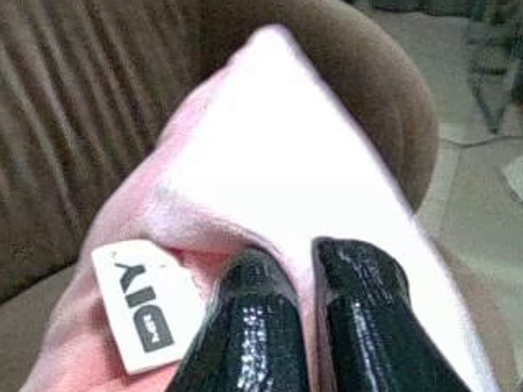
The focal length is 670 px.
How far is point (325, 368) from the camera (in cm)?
7.5
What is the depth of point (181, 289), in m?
0.13
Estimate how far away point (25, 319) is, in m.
0.73
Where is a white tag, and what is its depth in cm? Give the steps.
Location: (153, 297)
Endpoints: (108, 313), (196, 287)
Apparent size = √((196 - 108)² + (313 - 287)²) = 92 px
True size ≈ 1.8 cm
Depth = focal length · true size / apparent size = 670 · 1.8 / 92 = 13.1 cm
